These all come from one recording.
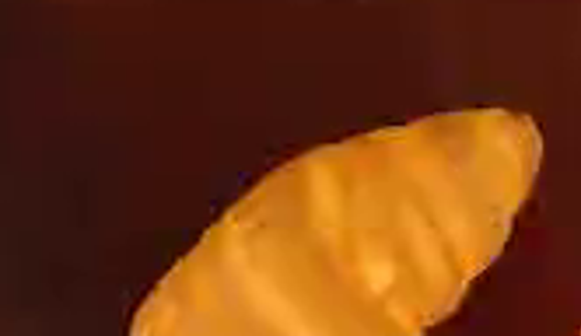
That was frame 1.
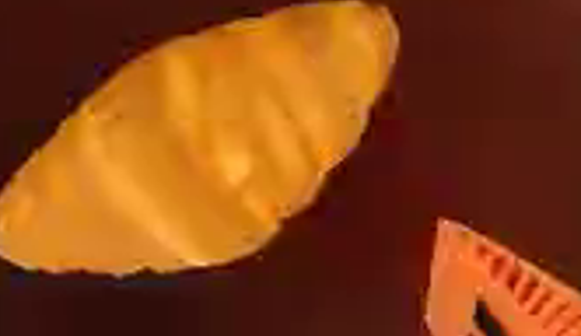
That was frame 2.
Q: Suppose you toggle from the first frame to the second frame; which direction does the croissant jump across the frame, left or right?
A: left
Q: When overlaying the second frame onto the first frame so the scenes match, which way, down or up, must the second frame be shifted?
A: down
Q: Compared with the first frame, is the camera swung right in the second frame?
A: yes
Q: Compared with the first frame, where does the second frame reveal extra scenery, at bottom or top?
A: bottom
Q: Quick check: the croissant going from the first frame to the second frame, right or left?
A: left
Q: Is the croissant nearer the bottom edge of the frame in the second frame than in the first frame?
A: no
